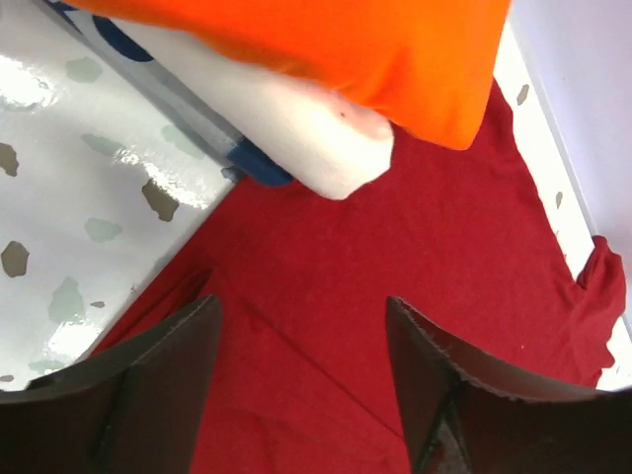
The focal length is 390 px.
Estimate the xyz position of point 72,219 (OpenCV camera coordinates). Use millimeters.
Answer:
(-100, -8, 153)

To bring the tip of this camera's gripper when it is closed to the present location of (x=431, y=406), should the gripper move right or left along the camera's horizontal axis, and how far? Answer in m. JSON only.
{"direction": "right", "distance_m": 0.033}

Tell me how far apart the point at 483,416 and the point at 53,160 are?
0.164 m

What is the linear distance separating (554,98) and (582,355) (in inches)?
13.83

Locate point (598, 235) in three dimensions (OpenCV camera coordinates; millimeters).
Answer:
(330, -6, 454)

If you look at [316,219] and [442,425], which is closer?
[442,425]

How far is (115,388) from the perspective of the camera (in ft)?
0.230

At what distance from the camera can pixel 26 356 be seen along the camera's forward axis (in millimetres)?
154

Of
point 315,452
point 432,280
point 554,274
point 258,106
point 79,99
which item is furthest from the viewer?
point 554,274

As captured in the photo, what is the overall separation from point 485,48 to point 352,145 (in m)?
0.066

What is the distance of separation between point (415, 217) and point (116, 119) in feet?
0.612

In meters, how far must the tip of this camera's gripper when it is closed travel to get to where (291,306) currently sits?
0.074

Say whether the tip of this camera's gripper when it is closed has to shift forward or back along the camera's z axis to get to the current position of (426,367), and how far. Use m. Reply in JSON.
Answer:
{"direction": "back", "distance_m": 0.057}

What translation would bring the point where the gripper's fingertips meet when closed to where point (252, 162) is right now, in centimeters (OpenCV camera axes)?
(-2.1, -5.6, 1.0)

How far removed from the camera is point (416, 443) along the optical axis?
0.101 meters

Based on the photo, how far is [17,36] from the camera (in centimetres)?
13.2

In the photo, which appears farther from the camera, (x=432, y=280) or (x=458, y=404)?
(x=432, y=280)

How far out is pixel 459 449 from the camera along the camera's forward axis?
0.070 m

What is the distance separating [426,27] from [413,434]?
0.402 feet

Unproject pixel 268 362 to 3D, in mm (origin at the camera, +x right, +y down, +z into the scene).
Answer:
(-31, 71, 221)

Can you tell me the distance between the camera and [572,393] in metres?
0.061

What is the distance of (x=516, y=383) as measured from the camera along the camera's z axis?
6.9 centimetres

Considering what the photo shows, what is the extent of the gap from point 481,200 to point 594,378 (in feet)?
1.405

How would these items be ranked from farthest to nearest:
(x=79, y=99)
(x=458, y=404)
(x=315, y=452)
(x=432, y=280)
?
(x=432, y=280) → (x=315, y=452) → (x=79, y=99) → (x=458, y=404)

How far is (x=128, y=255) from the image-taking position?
0.549ft

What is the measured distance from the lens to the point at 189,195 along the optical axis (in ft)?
0.580
